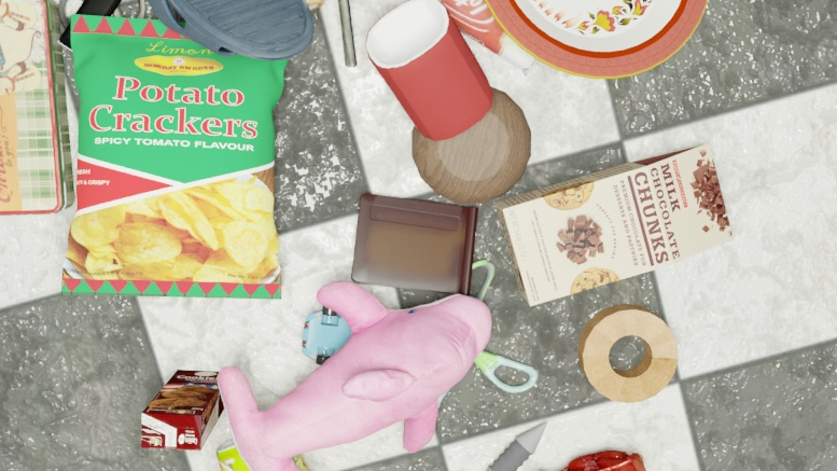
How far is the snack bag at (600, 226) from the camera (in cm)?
93.7
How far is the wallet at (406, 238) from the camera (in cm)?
95.2
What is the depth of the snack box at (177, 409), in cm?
91.6
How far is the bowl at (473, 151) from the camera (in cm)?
94.4
